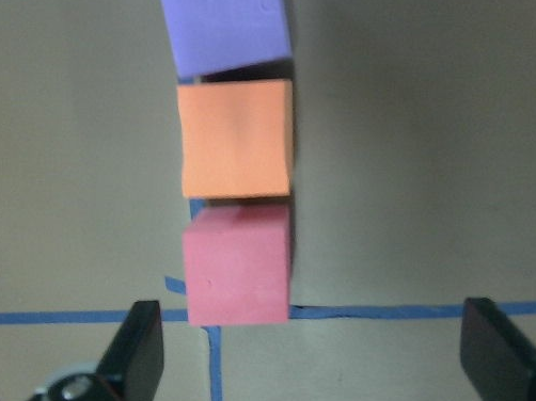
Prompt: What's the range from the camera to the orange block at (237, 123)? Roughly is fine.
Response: around 0.26 m

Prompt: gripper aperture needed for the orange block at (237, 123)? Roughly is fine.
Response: around 0.06 m

